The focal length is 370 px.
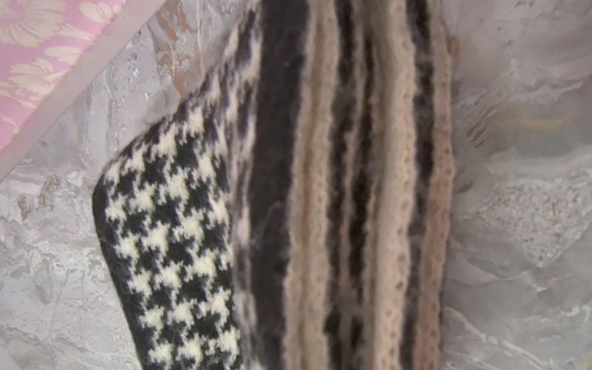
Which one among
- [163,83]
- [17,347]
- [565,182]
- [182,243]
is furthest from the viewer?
[17,347]

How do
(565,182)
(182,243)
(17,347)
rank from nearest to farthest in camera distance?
(565,182) → (182,243) → (17,347)

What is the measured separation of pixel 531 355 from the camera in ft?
0.44

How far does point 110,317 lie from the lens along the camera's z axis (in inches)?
11.98

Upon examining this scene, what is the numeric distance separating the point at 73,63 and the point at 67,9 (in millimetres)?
36

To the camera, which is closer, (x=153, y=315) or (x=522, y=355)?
(x=522, y=355)

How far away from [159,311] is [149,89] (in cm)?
13.9

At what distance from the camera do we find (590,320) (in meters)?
0.12

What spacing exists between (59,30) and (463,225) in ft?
0.99

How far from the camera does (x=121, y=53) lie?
0.28 metres

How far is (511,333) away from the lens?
13.8 centimetres

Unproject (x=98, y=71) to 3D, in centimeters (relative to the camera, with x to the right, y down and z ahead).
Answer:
(-13.2, -7.0, 30.0)

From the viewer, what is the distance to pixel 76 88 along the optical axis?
0.32m

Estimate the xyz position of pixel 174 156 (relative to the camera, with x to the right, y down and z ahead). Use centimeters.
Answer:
(-4.8, -1.0, 16.9)

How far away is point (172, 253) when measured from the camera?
18.3 cm

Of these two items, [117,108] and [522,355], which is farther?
[117,108]

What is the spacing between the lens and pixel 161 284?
0.624 feet

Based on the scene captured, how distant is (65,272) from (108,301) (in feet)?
0.19

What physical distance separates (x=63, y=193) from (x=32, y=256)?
0.08 metres

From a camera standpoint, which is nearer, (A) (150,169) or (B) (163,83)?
(A) (150,169)

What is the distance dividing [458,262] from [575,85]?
0.256ft

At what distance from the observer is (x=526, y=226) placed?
0.444 feet

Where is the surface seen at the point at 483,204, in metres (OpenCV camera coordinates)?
(0.079, 0.007, 0.146)
